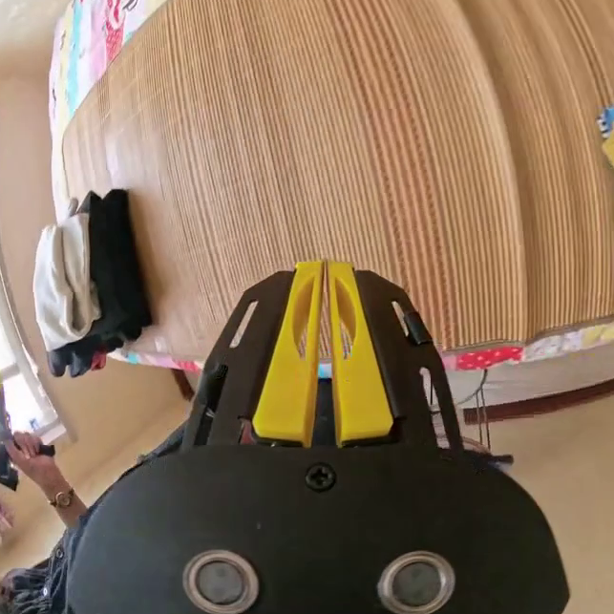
Prompt: How far is the spot at x=358, y=464 from me, looking through this camera? Answer in cm.
Response: 5.1

Prompt: Distance of the spot at x=350, y=463 relative to the spot at x=298, y=474? Answer in cm.
Response: 1.1

Prompt: How far from the camera would you say the spot at x=474, y=358 is? Answer in cm.
Response: 30.3

Prompt: How far apart, point to point, are the spot at x=358, y=464 and the spot at x=474, y=358? Answer in cm.
Response: 32.6

Prompt: the depth at the spot at x=486, y=335? Answer in cm.
Response: 28.5

Prompt: How far away does the spot at x=298, y=474 sit from the point where this was shot? Answer in cm.
Response: 5.0

Prompt: I want the depth gap: how far behind the spot at x=350, y=463 is the spot at x=488, y=338? Answer in cm.
Response: 23.5

